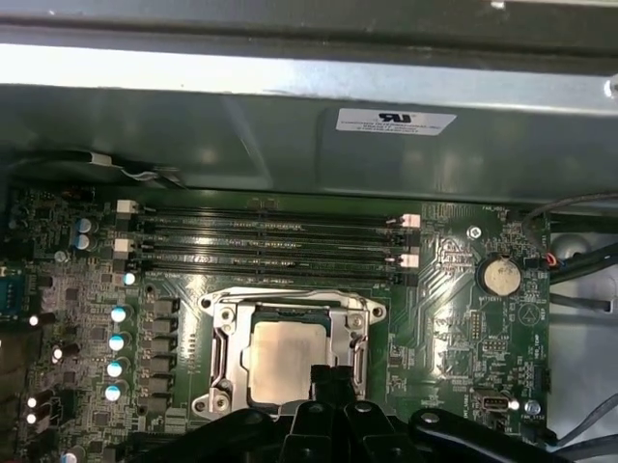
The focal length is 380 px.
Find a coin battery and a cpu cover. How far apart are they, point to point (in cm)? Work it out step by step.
Coin battery: pixel (500, 276), depth ≈ 20.6 cm
Cpu cover: pixel (223, 345), depth ≈ 20.4 cm
Offset across the image ≈ 15.4 cm
Depth offset = 20.6 − 20.4 = 0.2 cm
Straight-line distance = √(offset across the image² + depth offset²) = √(15.4² + 0.2²) = 15.4 cm
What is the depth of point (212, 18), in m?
0.06
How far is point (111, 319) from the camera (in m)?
0.21
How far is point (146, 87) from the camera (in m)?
0.07
